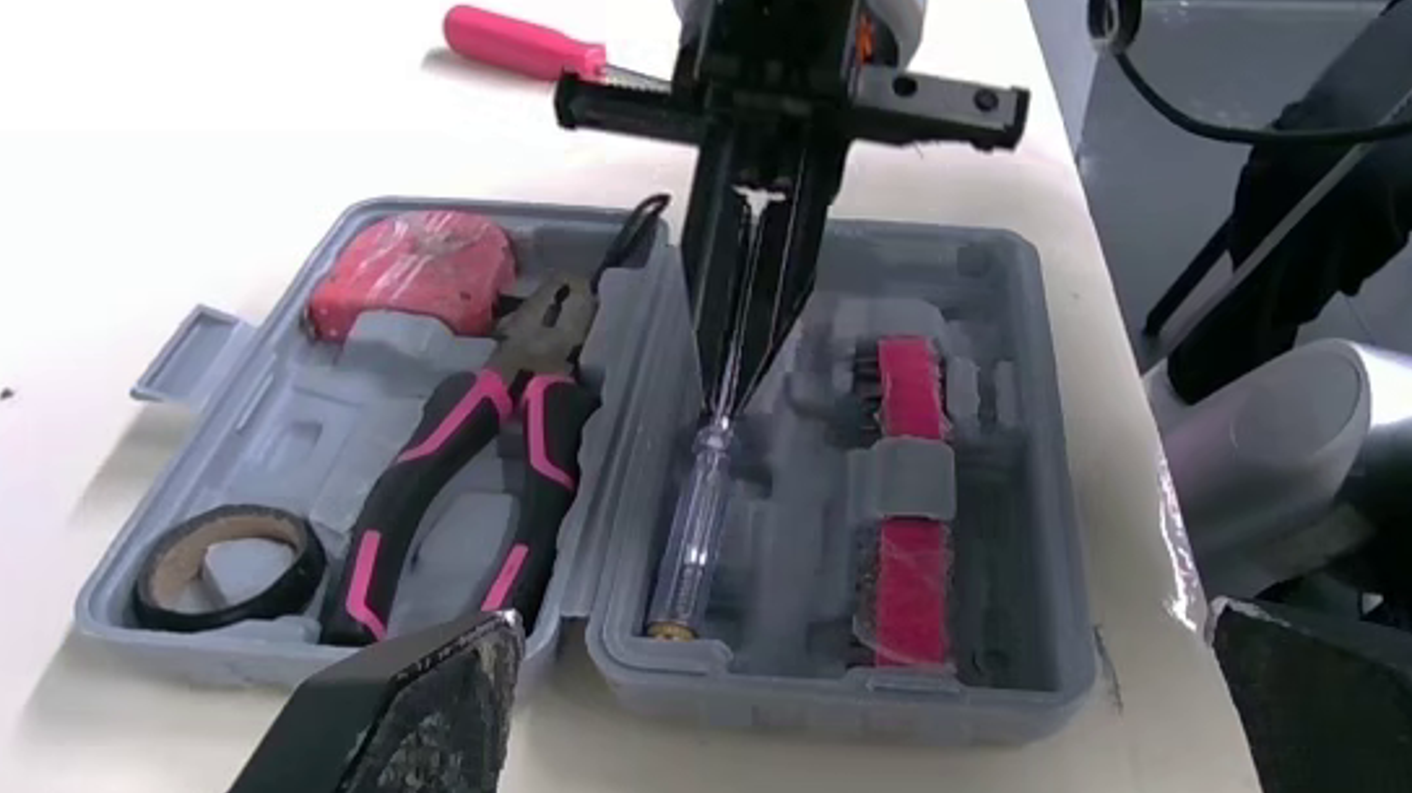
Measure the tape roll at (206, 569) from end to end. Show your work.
Actual size ≈ 4.8 cm
Opposite edges: (136, 583), (320, 548)
Size in the image = √((320 − 136)² + (583 − 548)²) = 187 px
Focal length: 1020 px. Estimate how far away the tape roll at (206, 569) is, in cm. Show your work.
Depth = focal length × actual size / size in the image = 1020 × 4.8 / 187 = 26.2 cm
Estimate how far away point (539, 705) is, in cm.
24.3
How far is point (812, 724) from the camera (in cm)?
23.8
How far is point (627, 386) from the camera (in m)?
0.290
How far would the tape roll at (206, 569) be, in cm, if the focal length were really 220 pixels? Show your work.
Depth = focal length × actual size / size in the image = 220 × 4.8 / 187 = 5.6 cm
